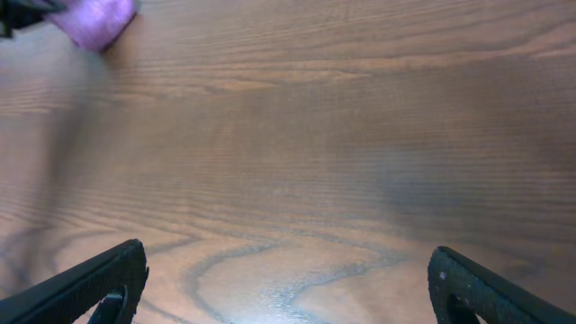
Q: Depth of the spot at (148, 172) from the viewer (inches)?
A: Estimated at 13.9 in.
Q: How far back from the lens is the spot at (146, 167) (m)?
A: Depth: 0.358 m.
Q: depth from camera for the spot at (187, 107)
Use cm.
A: Maybe 37.7 cm.
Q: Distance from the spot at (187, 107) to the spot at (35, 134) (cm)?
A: My estimate is 29.2 cm.
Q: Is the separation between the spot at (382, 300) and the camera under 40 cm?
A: Yes.
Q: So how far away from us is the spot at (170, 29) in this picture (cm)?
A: Looks like 46.2 cm.
